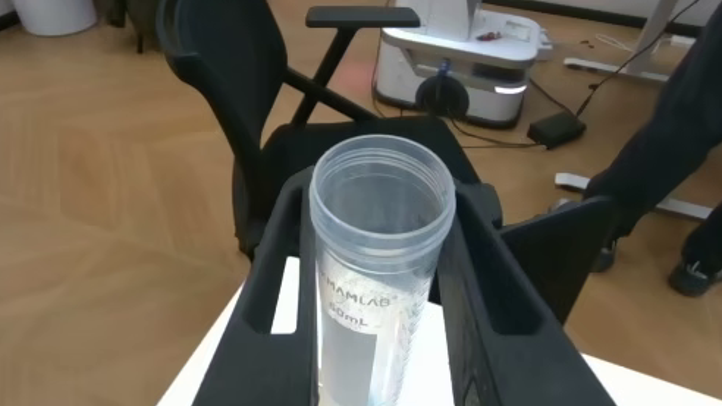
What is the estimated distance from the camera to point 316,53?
7.338 feet

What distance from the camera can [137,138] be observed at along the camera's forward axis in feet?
5.442

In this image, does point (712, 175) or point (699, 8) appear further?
point (699, 8)

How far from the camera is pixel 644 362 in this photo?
1.136 metres

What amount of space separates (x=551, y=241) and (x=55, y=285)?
121.2 centimetres

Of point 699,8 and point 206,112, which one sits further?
point 699,8

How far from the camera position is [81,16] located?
7.360ft

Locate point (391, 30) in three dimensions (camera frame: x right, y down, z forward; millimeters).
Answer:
(109, -639, 1760)

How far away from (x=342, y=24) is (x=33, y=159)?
4.193 feet

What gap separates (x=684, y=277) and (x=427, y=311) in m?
1.233

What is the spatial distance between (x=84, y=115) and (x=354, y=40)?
4.166ft

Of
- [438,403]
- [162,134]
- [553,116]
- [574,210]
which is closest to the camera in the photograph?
[438,403]

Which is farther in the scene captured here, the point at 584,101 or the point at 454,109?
the point at 584,101

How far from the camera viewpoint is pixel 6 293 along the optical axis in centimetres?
114.7

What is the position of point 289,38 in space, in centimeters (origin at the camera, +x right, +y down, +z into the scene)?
(-35.6, -81.9, 234.9)

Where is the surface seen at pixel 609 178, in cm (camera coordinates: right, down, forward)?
(61.4, -6.2, 120.4)

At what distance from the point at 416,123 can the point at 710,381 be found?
891mm

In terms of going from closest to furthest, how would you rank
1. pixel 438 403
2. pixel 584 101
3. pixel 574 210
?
pixel 438 403 → pixel 574 210 → pixel 584 101

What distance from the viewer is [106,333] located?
1.092 meters

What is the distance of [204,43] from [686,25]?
3007 millimetres

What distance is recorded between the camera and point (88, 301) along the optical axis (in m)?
1.152

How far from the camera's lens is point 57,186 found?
1.450m

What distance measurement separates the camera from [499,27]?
1.841 meters
